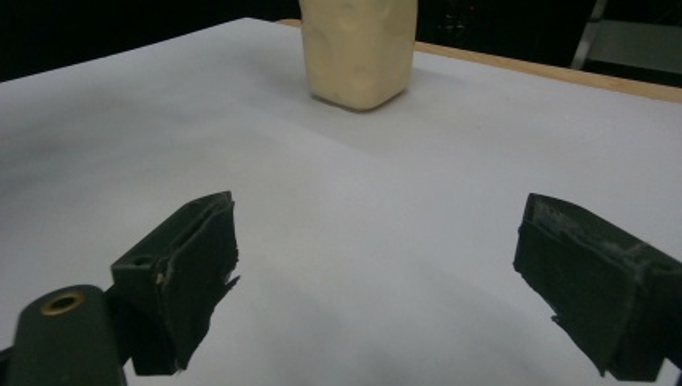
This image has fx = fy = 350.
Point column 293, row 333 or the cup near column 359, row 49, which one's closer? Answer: point column 293, row 333
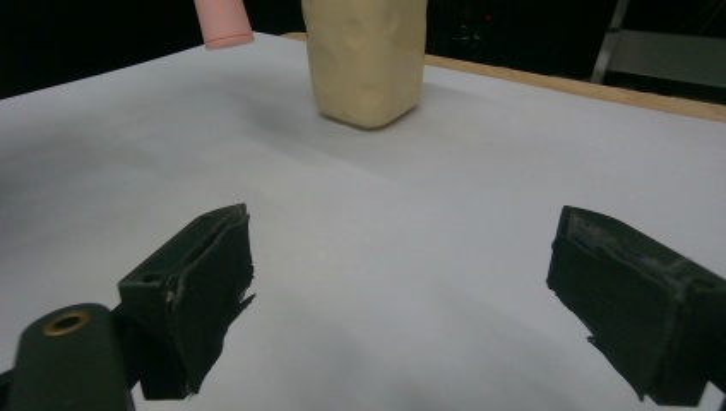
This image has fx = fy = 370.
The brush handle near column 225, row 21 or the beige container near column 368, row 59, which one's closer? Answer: the brush handle
